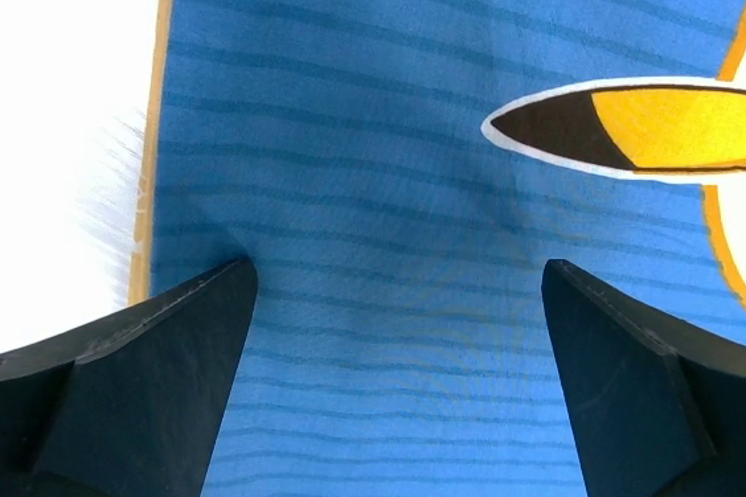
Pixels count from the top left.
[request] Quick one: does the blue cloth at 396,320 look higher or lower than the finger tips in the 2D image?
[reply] lower
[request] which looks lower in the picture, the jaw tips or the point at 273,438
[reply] the point at 273,438
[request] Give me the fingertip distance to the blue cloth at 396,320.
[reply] 2.1 centimetres
